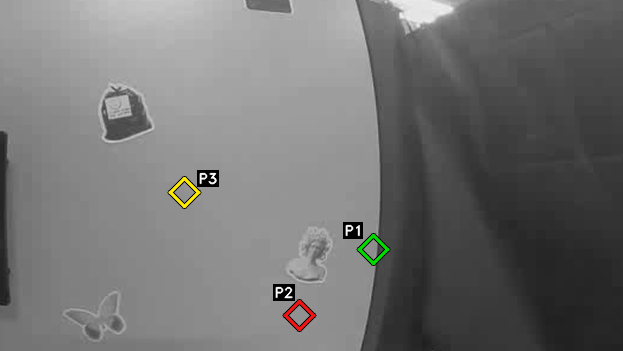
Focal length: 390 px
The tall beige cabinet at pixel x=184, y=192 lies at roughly 26cm from the camera.
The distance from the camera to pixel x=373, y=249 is 32cm.
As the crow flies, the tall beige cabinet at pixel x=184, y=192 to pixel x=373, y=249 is 16cm.
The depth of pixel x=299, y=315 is 29cm.
